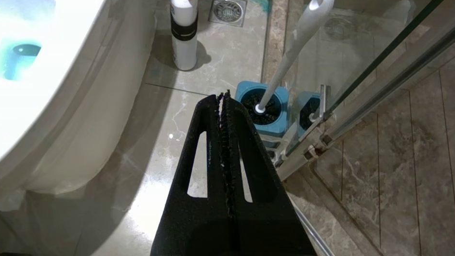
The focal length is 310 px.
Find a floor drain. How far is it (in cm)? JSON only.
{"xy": [228, 6], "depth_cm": 89.3}
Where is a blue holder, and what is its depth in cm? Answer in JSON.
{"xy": [274, 129], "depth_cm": 55.4}
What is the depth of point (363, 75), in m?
0.298
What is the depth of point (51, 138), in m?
0.374
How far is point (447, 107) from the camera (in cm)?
73.5
